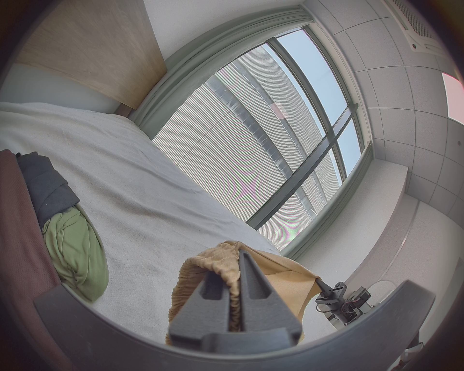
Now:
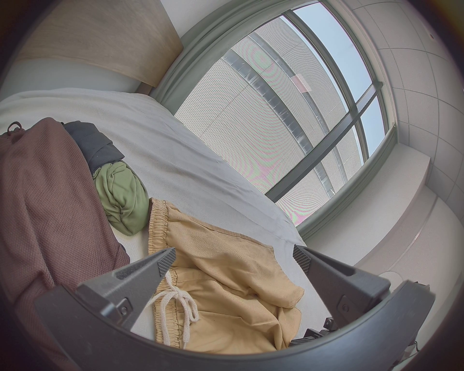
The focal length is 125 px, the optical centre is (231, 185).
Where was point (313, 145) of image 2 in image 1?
[292, 169]
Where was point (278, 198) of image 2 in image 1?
[261, 224]
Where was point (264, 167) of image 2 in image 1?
[244, 193]
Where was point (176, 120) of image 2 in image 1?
[152, 146]
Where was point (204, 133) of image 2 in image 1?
[182, 159]
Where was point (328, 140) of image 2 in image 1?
[307, 164]
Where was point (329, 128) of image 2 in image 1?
[306, 152]
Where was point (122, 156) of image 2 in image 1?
[77, 201]
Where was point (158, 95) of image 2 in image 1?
[137, 118]
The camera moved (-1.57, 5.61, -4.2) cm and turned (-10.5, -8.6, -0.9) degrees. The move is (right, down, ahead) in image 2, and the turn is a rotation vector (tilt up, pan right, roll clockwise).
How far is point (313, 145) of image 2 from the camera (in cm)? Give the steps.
Match in image 1: (292, 169)
Lens distortion: too large to triangulate
Depth by eye ≈ 130.2 cm
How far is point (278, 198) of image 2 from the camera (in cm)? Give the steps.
Match in image 1: (261, 224)
Lens distortion: small
With the camera's turn undone = (261, 224) rotated by (10.5, 8.6, 0.9) degrees = (280, 202)
Disparity in y = 202 − 198 = 4 px, too small to triangulate
Depth by eye ≈ 142.8 cm
